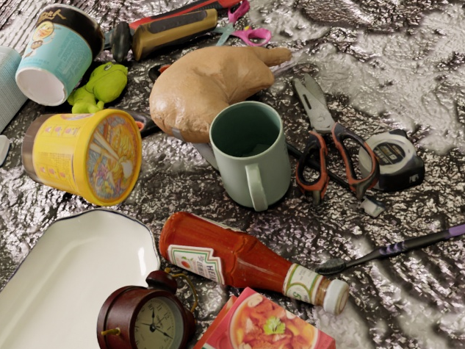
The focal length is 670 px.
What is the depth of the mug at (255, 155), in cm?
76.6
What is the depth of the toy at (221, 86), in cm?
88.4
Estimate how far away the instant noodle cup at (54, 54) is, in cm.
97.8
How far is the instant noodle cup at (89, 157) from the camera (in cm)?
84.6
